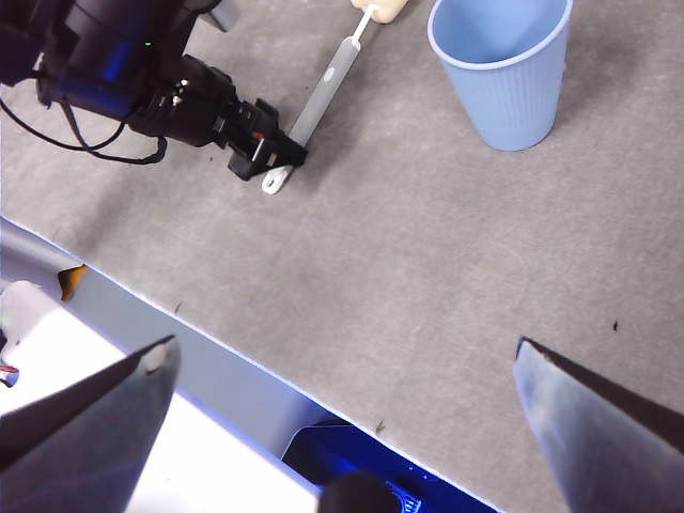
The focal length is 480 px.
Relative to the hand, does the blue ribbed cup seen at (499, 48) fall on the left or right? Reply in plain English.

Relative to the gripper, the blue ribbed cup seen at (499, 48) is on the right.

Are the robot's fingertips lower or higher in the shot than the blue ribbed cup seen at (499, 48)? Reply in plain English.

The robot's fingertips are lower in the shot.

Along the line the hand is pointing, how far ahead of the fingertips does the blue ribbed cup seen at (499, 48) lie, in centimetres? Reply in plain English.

The forward offset of the blue ribbed cup seen at (499, 48) from the gripper's fingertips along the gripper's axis is 25.6 cm.

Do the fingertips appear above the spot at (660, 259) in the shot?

No.

